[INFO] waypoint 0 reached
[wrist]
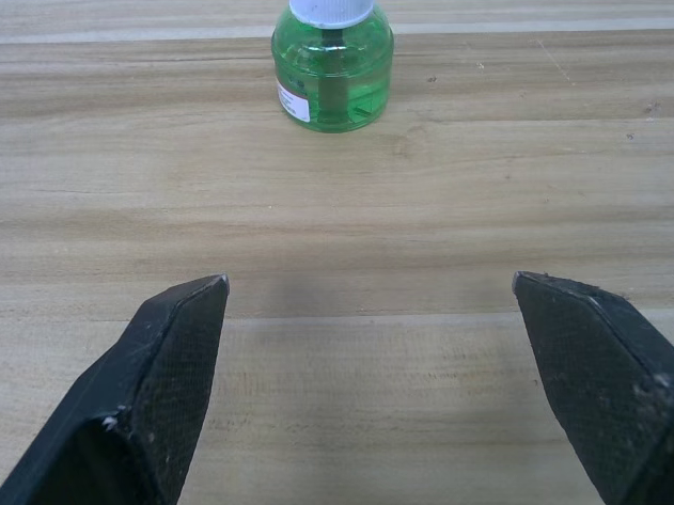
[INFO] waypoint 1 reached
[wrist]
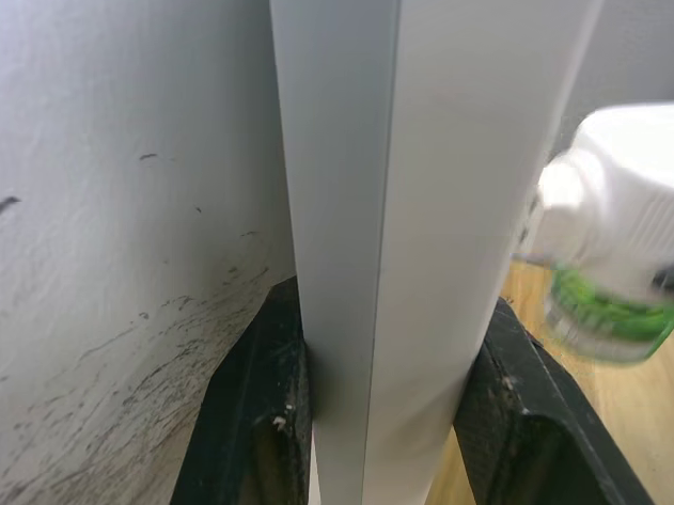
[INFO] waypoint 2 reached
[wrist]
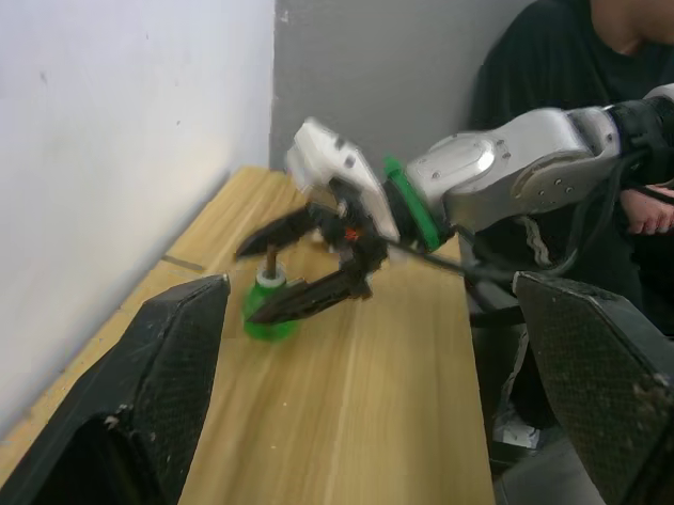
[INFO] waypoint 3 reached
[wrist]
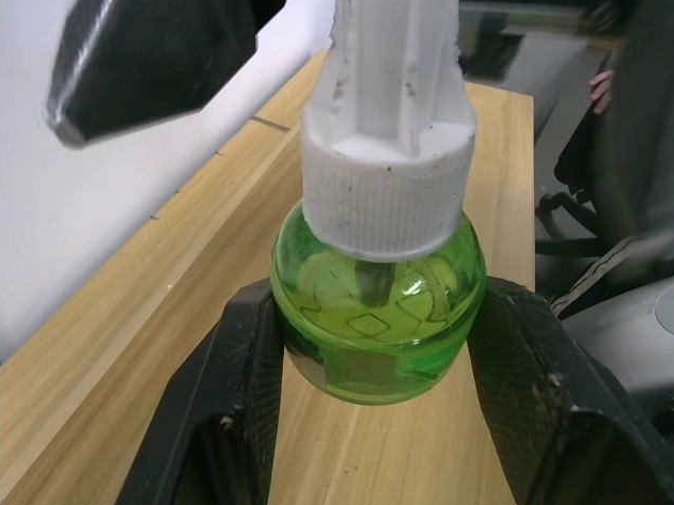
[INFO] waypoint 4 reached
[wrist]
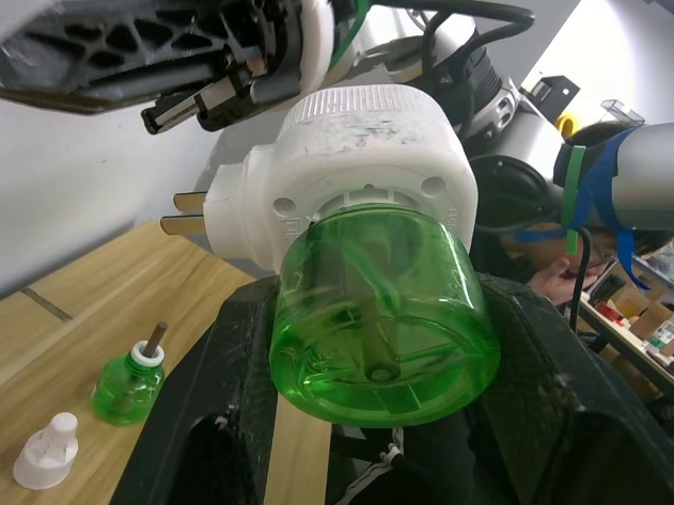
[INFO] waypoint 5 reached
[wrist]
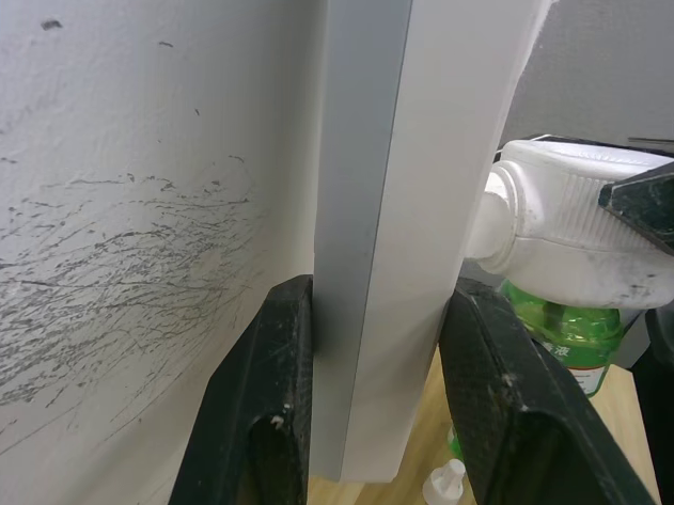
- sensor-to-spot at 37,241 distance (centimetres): 6.6
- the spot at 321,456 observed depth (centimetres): 10.9
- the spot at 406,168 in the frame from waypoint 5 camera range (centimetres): 6.9
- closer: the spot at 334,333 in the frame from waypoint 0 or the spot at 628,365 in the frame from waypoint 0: spot at 628,365 in the frame from waypoint 0
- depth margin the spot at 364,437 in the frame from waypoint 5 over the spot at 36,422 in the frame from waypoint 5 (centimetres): 2.7
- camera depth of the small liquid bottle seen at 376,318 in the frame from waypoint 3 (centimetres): 7.0
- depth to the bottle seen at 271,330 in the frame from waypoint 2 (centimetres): 32.7
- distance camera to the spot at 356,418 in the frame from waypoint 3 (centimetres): 22.2
